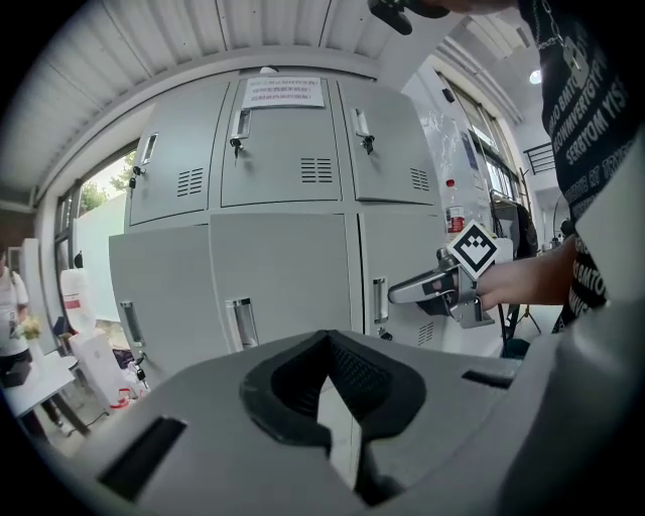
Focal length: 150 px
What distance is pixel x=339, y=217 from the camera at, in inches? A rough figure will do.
That's 13 inches.

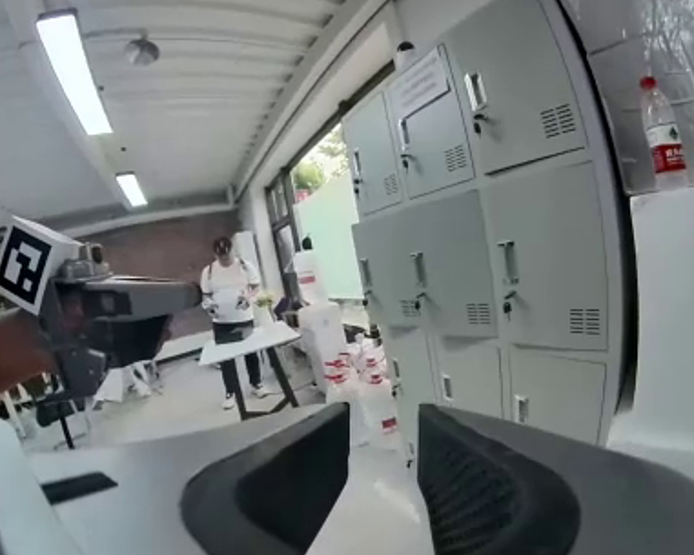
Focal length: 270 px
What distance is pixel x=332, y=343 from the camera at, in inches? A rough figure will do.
That's 94 inches.

